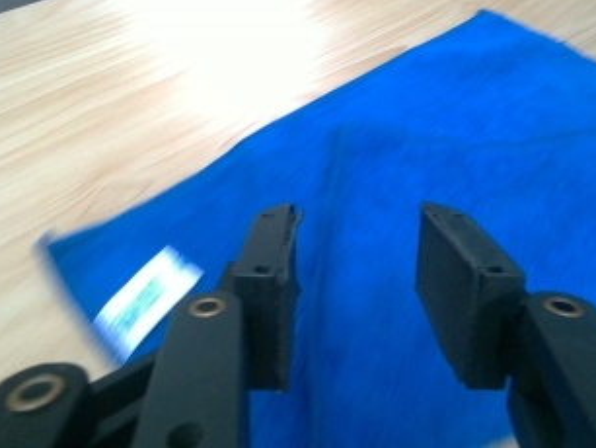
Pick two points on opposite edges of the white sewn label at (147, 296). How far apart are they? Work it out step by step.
Real span ≈ 4.0 cm
Endpoints: (108, 341), (183, 257)
Span in pixels = sqrt((183 - 108)^2 + (341 - 257)^2) = 113 px
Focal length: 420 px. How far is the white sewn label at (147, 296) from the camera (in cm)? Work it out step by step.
Distance from the camera = focal length * real span / span in pixels = 420 * 4.0 / 113 = 14.9 cm
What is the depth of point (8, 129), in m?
0.208
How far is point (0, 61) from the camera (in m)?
0.239
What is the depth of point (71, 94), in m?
0.224
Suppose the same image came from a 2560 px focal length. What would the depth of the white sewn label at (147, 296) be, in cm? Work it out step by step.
Distance from the camera = focal length * real span / span in pixels = 2560 * 4.0 / 113 = 90.6 cm
